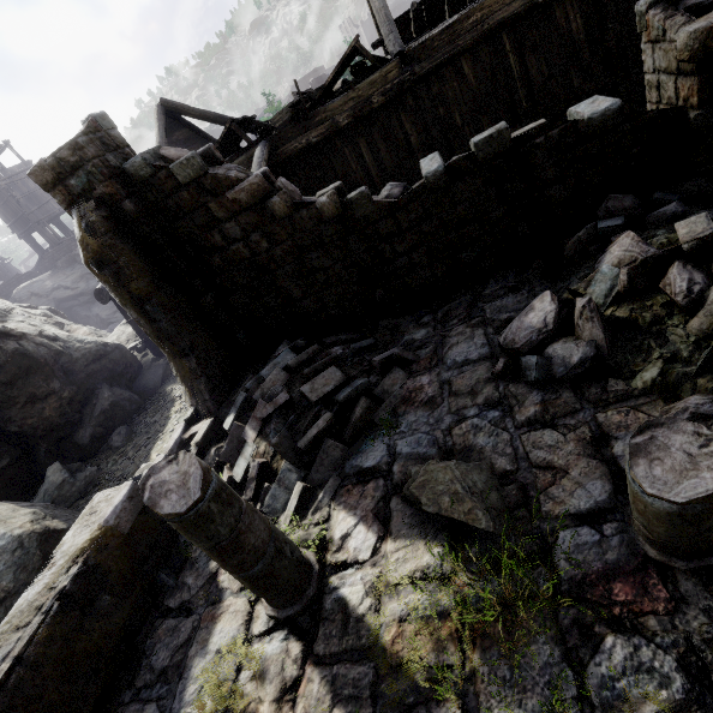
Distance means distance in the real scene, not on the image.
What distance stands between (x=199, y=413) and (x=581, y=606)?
674cm

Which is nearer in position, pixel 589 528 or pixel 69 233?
pixel 589 528

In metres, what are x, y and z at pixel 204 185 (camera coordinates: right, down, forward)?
(-2.71, -3.05, 6.69)

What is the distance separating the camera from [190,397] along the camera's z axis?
25.2ft

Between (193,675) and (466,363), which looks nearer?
(193,675)

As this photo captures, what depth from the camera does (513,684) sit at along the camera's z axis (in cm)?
313

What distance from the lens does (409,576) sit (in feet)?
13.4

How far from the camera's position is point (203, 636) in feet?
15.3

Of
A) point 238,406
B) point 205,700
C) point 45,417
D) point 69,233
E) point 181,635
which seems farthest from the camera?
point 69,233

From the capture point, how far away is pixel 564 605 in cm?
317

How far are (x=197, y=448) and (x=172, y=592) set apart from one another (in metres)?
2.25

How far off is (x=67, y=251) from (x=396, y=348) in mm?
29744

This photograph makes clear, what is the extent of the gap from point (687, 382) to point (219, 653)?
5.87 meters

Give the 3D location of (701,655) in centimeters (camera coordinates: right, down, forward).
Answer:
(237, 205, 276)

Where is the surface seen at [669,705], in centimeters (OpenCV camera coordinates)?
(205, 228, 264)

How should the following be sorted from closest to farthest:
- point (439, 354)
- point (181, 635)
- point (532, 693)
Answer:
point (532, 693) < point (181, 635) < point (439, 354)

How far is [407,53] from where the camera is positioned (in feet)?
34.0

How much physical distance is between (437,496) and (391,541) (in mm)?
768

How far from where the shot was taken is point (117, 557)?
5.13 metres

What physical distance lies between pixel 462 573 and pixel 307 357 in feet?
14.5

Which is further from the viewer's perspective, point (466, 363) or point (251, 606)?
point (466, 363)

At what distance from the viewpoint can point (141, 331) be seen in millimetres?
13721

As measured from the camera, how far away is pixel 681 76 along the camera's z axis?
5.35 m
